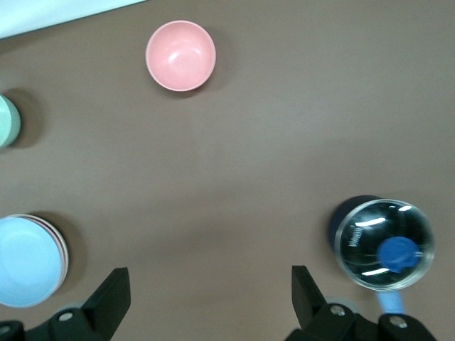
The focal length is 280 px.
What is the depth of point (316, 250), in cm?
59.1
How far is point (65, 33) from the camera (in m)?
0.60
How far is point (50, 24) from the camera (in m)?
0.59
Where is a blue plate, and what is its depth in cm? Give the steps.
Pixel: (25, 260)
Edge pixels: (34, 216), (34, 305)
Size in the image = 305 - 216 = 89 px
Physical size: about 19.8 cm
Depth = focal length * physical size / size in the image = 280 * 19.8 / 89 = 62.3 cm
